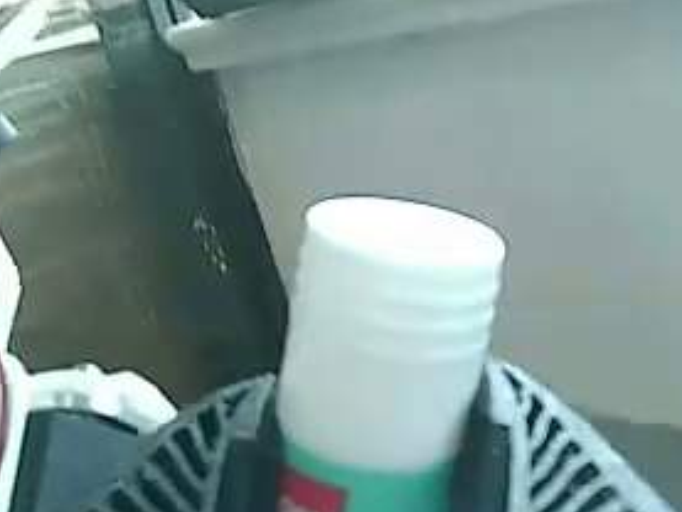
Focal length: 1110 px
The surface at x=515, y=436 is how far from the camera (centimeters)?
around 11 centimeters
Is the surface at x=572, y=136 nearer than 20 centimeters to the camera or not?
no
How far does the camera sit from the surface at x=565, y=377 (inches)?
around 25 inches
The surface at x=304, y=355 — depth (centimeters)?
around 12 centimeters
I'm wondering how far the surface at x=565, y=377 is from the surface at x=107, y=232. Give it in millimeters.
around 286 millimeters
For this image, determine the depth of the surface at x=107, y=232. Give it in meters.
around 0.68 meters
